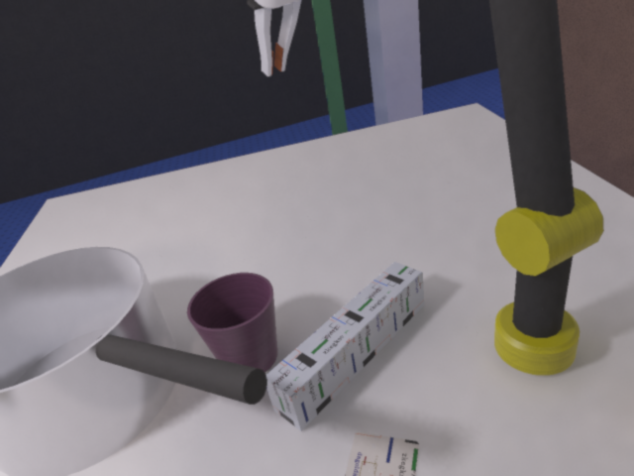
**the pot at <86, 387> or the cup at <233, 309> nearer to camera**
The pot

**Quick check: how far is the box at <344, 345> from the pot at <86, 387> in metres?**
Approximately 0.218 m

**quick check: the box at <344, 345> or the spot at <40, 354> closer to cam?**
The box at <344, 345>

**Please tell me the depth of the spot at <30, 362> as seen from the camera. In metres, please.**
Approximately 0.536 m

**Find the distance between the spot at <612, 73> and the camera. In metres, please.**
Approximately 1.591 m

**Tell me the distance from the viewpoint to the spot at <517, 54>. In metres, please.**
Approximately 0.315 m

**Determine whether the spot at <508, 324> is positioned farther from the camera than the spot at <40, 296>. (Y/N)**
N

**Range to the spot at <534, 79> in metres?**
Approximately 0.317 m

